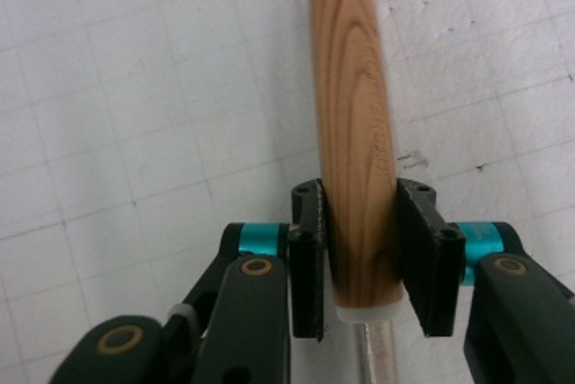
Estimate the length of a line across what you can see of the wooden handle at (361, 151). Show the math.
Actual size ~ 1.8 cm
Opposite edges: (320, 155), (393, 148)
Size in pixels = sqrt((393 - 320)**2 + (155 - 148)**2) = 73 px
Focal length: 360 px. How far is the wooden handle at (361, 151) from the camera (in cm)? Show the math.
Distance from the camera = focal length * actual size / size in pixels = 360 * 1.8 / 73 = 8.9 cm
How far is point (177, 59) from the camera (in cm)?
11.2
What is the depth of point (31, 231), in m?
0.111
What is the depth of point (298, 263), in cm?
6.7
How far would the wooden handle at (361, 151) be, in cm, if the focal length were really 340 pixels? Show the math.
Distance from the camera = focal length * actual size / size in pixels = 340 * 1.8 / 73 = 8.4 cm
